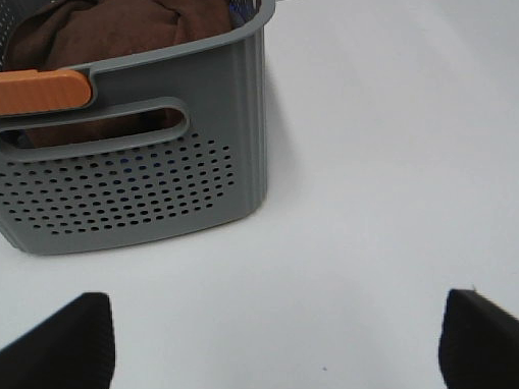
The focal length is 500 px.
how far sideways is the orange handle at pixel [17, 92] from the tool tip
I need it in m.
Estimate: 0.140 meters to the left.
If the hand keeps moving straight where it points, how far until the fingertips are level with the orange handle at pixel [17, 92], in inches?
7.2 inches more.
